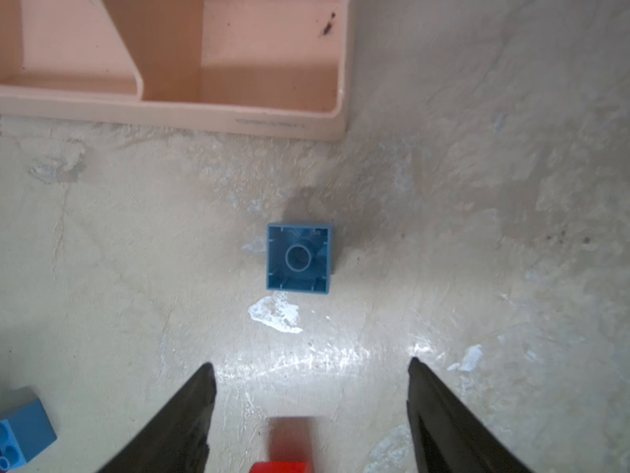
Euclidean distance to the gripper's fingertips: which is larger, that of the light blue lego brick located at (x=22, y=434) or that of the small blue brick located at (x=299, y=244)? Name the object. the light blue lego brick
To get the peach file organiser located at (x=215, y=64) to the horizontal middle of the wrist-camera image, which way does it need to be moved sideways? right
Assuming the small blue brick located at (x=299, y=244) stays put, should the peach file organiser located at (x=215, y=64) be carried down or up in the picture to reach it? down
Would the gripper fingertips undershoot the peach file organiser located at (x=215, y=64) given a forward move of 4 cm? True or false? true
